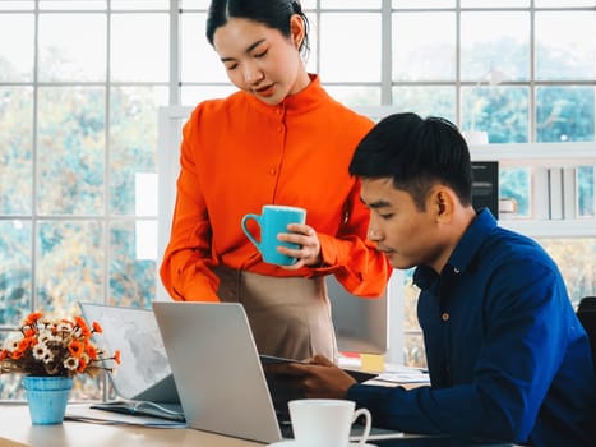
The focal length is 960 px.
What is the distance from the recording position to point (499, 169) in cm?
519

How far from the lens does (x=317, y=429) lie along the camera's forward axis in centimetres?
111

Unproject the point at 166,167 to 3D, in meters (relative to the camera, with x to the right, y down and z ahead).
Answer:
(-0.70, -0.29, 5.10)

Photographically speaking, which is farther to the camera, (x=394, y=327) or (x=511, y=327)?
(x=394, y=327)

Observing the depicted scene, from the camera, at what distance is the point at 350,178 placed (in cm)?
181

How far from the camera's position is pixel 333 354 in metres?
1.91

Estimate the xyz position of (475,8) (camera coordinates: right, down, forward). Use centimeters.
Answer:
(101, -122, 545)

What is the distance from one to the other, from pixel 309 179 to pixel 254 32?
29 centimetres

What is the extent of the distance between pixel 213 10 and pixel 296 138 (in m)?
0.29

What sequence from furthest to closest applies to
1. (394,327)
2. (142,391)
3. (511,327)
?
1. (394,327)
2. (142,391)
3. (511,327)

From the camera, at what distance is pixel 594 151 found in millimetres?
4921

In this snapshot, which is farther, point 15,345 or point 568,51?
point 568,51

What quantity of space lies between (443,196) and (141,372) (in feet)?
1.95

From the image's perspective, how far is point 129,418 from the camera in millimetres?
1631

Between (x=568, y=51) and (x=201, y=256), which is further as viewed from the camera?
(x=568, y=51)

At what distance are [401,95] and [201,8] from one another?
126cm

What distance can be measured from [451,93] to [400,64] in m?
0.34

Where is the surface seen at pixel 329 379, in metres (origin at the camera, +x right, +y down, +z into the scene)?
(0.05, 0.24, 1.46)

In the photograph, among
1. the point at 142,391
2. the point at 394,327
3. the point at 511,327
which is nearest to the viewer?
the point at 511,327

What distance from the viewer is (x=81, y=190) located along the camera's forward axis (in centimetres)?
555

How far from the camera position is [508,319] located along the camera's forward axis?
142cm

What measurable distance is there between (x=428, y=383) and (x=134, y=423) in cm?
74

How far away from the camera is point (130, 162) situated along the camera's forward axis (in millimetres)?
5523
